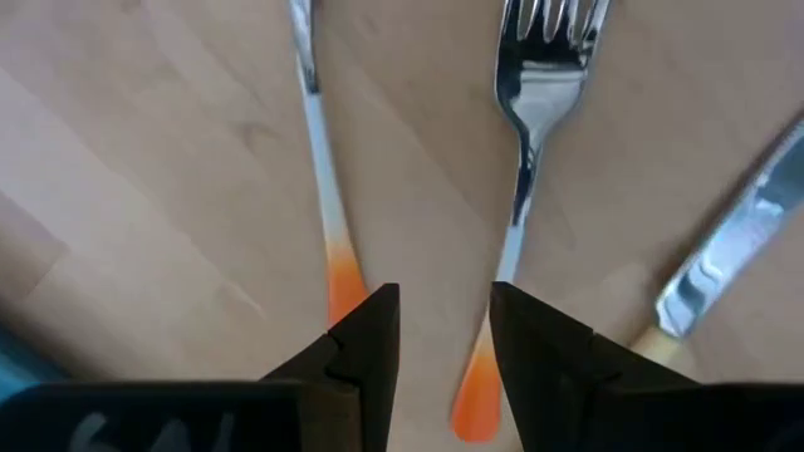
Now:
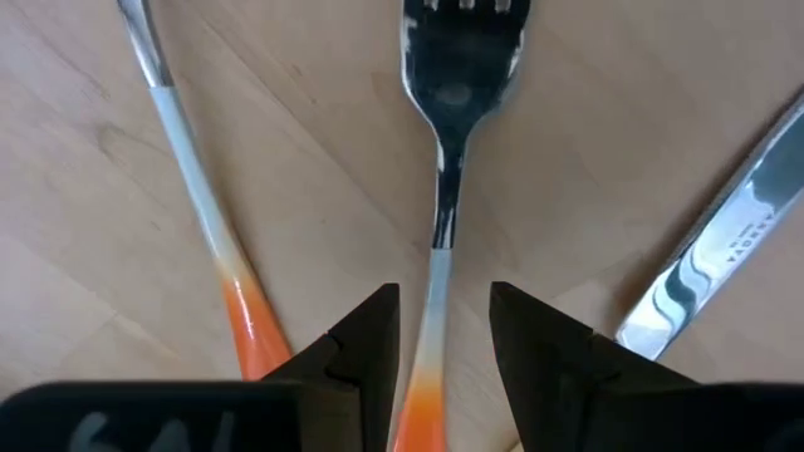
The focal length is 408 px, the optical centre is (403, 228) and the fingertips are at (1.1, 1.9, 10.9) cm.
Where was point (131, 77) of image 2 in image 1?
[282, 88]
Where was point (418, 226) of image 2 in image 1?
[498, 213]
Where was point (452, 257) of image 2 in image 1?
[524, 238]
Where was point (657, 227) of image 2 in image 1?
[691, 214]
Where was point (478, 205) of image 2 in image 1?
[548, 195]
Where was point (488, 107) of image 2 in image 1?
[561, 116]
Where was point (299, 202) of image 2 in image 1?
[401, 191]
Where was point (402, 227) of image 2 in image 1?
[484, 213]
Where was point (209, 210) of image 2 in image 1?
[328, 195]
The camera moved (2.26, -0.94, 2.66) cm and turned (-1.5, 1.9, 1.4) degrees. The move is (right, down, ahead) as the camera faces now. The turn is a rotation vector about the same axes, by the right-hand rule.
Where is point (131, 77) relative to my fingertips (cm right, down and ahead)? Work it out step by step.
In image 1: (282, 88)
Lens distortion: small
Corrected for the turn = (282, 88) rotated by (1.5, -1.9, -1.4) degrees = (262, 78)
Shift in x = 262 - 131 = 131 px
Pixels from centre = 262 - 403 = -141 px
Depth = (focal length · move right - pixels from centre · move ahead) / shift = (408 · 2.26 - (-141) · 2.66) / 131 = (922.08 - (-375.06)) / 131 = 1297.14 / 131 = 9.9 cm
Right of the camera = (x - centre x) · depth / focal length = (131 - 403) · 9.9 / 408 = -6.6 cm
Down from the camera = (y - centre y) · depth / focal length = (77 - 228) · 9.9 / 408 = -3.7 cm
From the fingertips = (right, down, depth) - fingertips = (-6.6, -3.7, 9.9) - (1.1, 1.9, 10.9) = (-7.7, -5.6, -1.0) cm
Would the fingertips close on that exact spot? no
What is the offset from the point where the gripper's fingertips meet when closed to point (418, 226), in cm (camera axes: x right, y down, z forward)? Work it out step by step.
In image 1: (498, 213)
Lens distortion: small
Corrected for the turn = (498, 213) rotated by (1.5, -1.9, -1.4) degrees = (483, 200)
Shift in x = 483 - 418 = 65 px
Pixels from centre = 483 - 403 = 80 px
Depth = (focal length · move right - pixels from centre · move ahead) / shift = (408 · 2.26 - 80 · 2.66) / 65 = (922.08 - 212.8) / 65 = 709.28 / 65 = 10.9 cm
Right of the camera = (x - centre x) · depth / focal length = (418 - 403) · 10.9 / 408 = 0.4 cm
Down from the camera = (y - centre y) · depth / focal length = (226 - 228) · 10.9 / 408 = -0.1 cm
From the fingertips = (right, down, depth) - fingertips = (0.4, -0.1, 10.9) - (1.1, 1.9, 10.9) = (-0.7, -2.0, 0.0) cm
Would the fingertips close on that exact spot? maybe
